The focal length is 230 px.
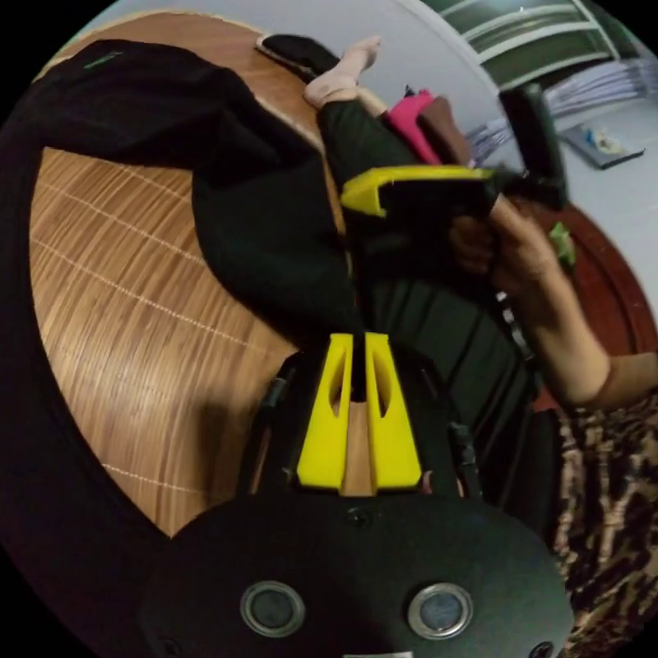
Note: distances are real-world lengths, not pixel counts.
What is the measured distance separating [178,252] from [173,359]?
0.458 feet

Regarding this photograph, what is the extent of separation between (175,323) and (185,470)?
0.17 meters

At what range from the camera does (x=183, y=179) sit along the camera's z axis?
0.29 meters

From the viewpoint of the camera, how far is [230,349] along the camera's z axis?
0.28 metres

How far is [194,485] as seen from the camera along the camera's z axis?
20.7 cm

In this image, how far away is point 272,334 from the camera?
32.3 cm

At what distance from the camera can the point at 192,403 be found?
238mm

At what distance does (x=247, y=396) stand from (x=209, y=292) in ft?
0.47

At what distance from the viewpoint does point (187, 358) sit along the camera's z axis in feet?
0.81

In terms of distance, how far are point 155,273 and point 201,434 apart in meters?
0.20

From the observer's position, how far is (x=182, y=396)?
0.23 metres

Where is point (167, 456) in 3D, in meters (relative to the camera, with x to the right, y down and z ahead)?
(-0.186, 0.138, 0.201)

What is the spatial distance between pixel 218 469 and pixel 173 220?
32.8cm

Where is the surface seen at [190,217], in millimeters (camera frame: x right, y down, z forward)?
(-205, -160, 285)

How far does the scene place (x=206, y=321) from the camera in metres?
0.27

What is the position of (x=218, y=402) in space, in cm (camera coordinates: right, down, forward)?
(-13.5, 8.6, 25.6)

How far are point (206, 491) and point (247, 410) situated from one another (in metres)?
0.12

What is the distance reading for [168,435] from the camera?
210mm
